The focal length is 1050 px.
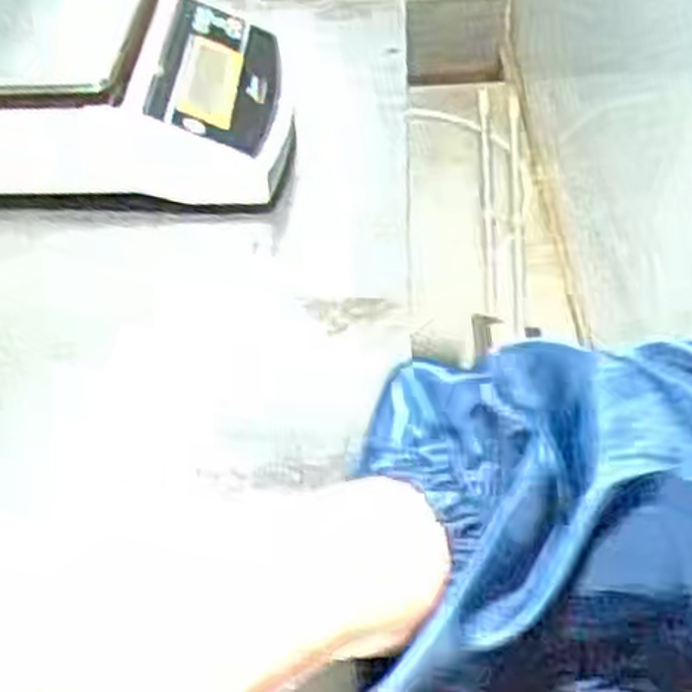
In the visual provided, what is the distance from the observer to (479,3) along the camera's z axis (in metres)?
2.085

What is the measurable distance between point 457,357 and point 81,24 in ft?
3.171

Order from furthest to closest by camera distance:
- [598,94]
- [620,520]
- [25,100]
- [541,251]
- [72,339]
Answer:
[598,94], [541,251], [72,339], [25,100], [620,520]

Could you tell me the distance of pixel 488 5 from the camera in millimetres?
2060

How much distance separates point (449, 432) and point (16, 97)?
0.408 m

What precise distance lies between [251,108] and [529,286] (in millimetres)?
1098

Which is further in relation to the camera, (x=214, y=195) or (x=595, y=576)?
(x=214, y=195)

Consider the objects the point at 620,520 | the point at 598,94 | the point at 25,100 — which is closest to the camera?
the point at 620,520

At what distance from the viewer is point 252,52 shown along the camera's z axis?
30.95 inches

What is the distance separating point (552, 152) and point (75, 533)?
1523mm

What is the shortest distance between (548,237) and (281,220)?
3.727 ft

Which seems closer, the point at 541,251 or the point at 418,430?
the point at 418,430

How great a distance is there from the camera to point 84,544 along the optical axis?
0.692 meters

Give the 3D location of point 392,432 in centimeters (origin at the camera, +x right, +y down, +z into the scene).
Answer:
(1.6, 3.0, 35.9)

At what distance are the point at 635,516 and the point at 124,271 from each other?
440 millimetres

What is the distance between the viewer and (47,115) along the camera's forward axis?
0.626 m

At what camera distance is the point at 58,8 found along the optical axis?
72.6 cm

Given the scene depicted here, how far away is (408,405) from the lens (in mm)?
352

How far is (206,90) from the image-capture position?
70.6cm

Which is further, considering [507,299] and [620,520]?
[507,299]

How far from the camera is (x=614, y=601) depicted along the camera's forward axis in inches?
12.79

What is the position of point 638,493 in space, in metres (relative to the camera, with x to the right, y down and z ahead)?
(0.086, 0.044, 0.311)

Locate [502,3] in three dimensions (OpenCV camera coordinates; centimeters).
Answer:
(29.6, -64.7, 204.4)
